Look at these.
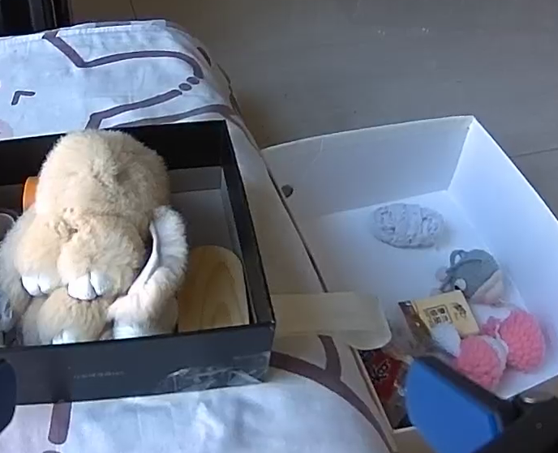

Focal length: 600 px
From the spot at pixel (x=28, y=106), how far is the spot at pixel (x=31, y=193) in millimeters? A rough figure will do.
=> 171 millimetres
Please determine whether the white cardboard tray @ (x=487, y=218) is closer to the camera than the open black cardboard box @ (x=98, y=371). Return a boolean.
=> False
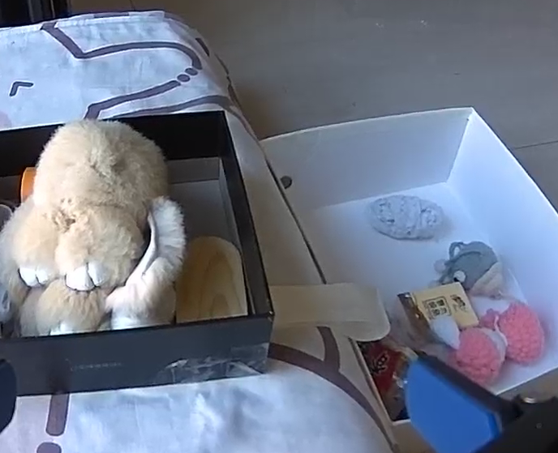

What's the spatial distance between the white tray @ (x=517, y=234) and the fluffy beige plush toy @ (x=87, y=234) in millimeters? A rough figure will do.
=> 460 millimetres
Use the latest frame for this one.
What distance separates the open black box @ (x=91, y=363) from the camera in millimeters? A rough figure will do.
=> 315 millimetres
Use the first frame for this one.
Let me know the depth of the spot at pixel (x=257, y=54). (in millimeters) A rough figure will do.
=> 920 millimetres
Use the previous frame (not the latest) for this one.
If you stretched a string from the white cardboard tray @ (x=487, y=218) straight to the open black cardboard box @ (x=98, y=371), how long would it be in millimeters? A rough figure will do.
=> 486 millimetres
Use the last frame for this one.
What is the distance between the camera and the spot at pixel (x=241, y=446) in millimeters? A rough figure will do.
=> 332 millimetres
